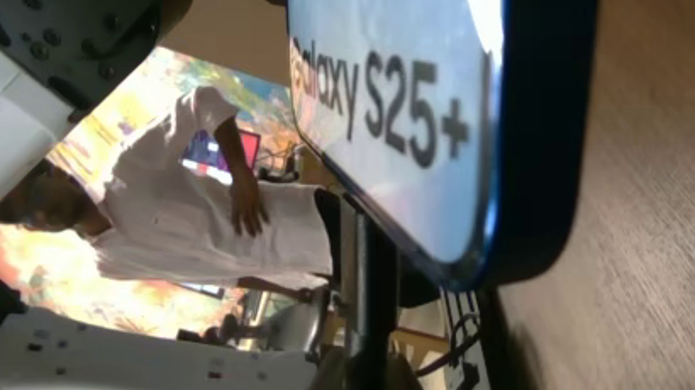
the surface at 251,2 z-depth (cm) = 77.7
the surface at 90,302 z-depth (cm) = 343.9
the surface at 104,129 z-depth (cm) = 265.5
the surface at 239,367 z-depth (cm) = 36.2
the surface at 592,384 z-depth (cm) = 35.8
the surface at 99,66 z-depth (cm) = 22.8
